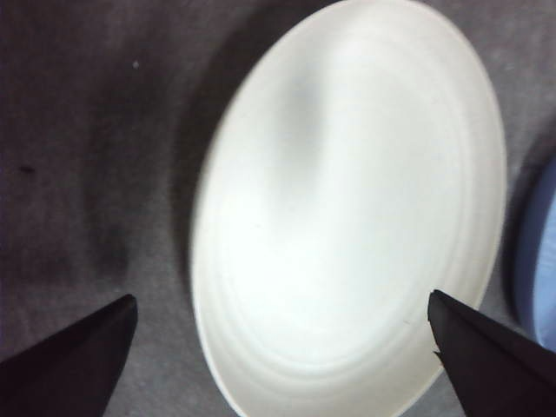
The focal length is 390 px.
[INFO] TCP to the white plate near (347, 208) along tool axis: 3.1 inches.
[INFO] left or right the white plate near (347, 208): Right.
